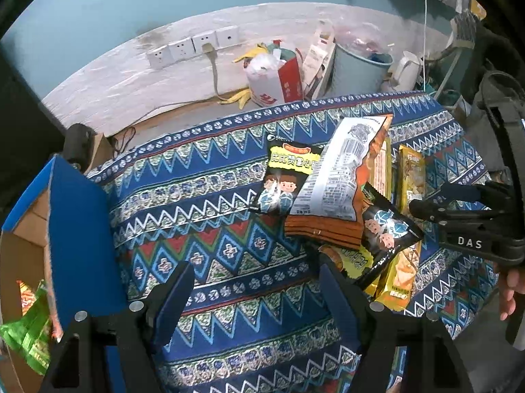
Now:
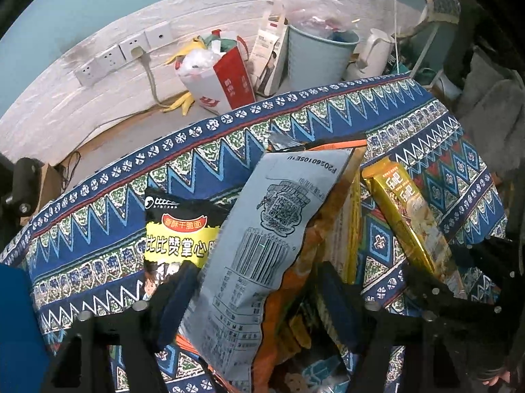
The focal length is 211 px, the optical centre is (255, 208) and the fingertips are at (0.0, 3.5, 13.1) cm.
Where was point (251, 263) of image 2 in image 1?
[350, 149]
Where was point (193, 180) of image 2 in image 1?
[293, 134]
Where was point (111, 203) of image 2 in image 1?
[232, 138]
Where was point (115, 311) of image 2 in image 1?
[224, 211]
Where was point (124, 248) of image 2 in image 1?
[240, 168]
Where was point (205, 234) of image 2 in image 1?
[310, 156]
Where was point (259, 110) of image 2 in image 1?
[332, 101]
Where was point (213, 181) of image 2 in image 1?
[305, 137]
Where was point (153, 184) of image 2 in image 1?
[267, 131]
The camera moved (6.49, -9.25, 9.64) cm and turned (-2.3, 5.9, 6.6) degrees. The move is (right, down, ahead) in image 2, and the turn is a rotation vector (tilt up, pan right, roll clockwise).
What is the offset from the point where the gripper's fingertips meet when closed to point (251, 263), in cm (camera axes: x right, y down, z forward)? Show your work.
In image 1: (350, 149)
Lens distortion: too large to triangulate
Estimated depth ≈ 8.6 cm
Right of the camera = (x - centre x) × depth / focal length = (251 - 255) × 8.6 / 211 = -0.2 cm
Down from the camera = (y - centre y) × depth / focal length = (263 - 208) × 8.6 / 211 = 2.2 cm
Offset = (right, down, depth) - fingertips = (-0.2, 2.2, 8.6) - (0.0, 3.5, 13.1) = (-0.2, -1.3, -4.5) cm
Between the fingers? no
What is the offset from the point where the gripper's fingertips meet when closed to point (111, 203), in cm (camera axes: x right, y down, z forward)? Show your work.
In image 1: (232, 138)
Lens distortion: too large to triangulate
Estimated depth ≈ 16.2 cm
Right of the camera ≈ -13.4 cm
Down from the camera ≈ -0.4 cm
Offset = (right, down, depth) - fingertips = (-13.4, -0.4, 16.2) - (0.0, 3.5, 13.1) = (-13.4, -3.9, 3.1) cm
Between the fingers? no
